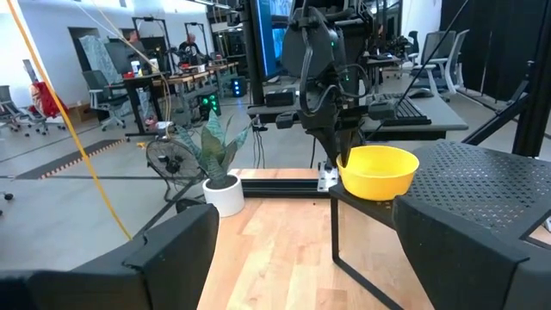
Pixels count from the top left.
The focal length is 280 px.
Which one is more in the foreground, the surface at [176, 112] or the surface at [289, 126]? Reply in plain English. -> Checking the surface at [176, 112] against the surface at [289, 126], the one with less depth is the surface at [289, 126].
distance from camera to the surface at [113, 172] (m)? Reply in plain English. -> The depth of the surface at [113, 172] is 3.24 m.
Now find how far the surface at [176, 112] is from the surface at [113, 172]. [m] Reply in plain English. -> The distance from the surface at [113, 172] to the surface at [176, 112] is 1.66 m.
